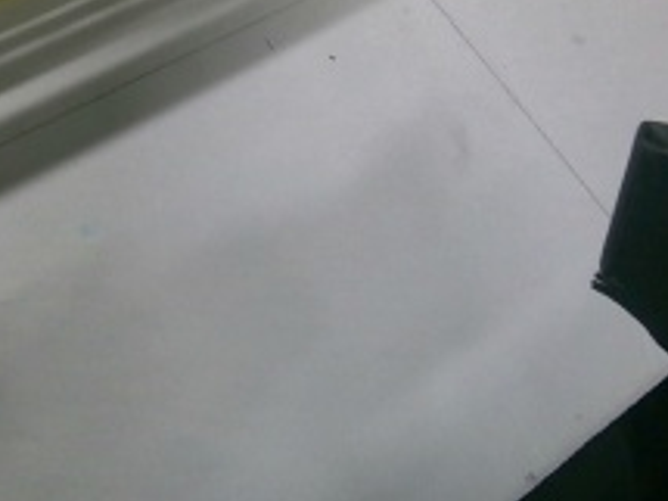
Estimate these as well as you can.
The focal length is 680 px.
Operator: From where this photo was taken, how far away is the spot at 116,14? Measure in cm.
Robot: approximately 14.0 centimeters
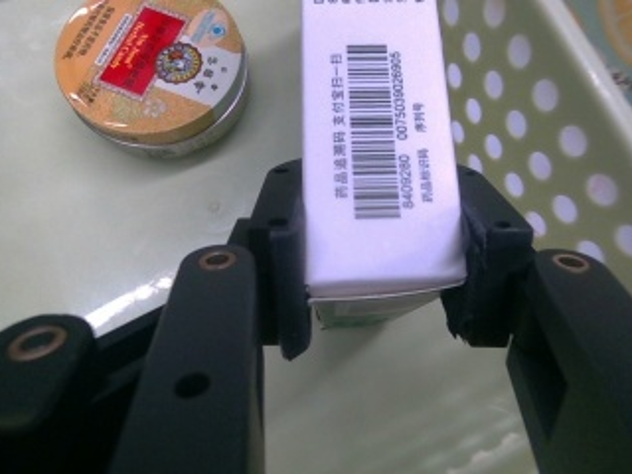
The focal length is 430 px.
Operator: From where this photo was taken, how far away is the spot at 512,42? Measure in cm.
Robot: approximately 12.2 centimeters
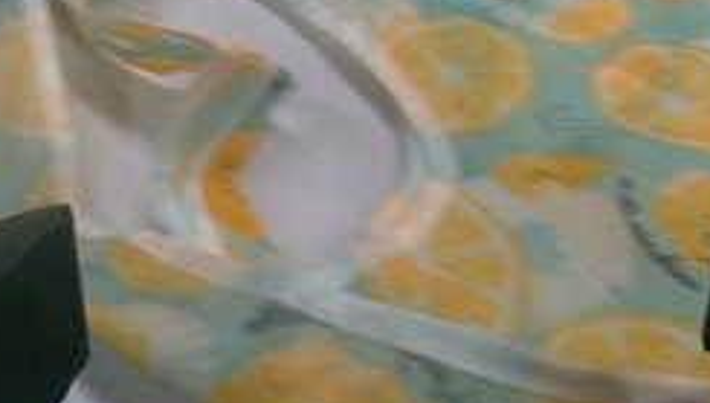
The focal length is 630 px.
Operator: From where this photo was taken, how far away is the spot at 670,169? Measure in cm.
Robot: approximately 16.9 centimeters
